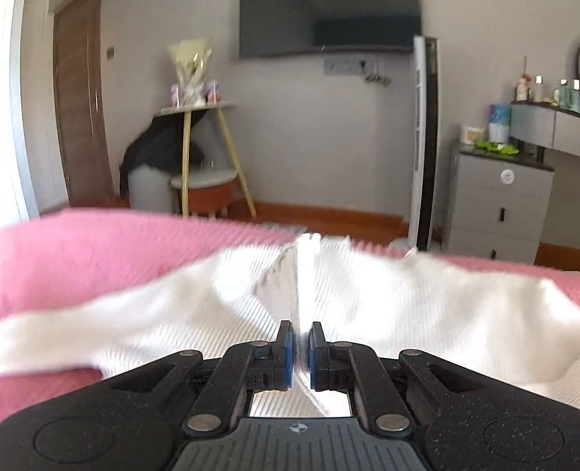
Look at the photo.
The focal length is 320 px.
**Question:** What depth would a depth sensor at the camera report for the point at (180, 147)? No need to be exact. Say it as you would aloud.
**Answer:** One thousand eight hundred eleven millimetres.

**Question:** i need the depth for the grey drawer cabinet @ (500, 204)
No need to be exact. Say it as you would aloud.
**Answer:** Nine hundred eighty-five millimetres.

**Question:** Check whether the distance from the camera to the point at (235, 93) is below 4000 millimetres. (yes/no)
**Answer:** Yes.

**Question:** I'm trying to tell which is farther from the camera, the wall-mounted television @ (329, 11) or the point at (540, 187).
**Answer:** The wall-mounted television @ (329, 11).

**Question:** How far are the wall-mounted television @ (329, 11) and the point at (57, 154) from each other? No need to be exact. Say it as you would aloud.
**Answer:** Two thousand eight hundred sixty-seven millimetres.

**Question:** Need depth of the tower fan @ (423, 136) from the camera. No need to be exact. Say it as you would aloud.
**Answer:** One thousand one hundred eighty-three millimetres.

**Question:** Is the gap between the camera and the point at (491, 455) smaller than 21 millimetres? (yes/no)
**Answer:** No.

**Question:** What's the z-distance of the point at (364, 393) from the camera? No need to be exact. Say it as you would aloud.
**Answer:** Sixty-five millimetres.

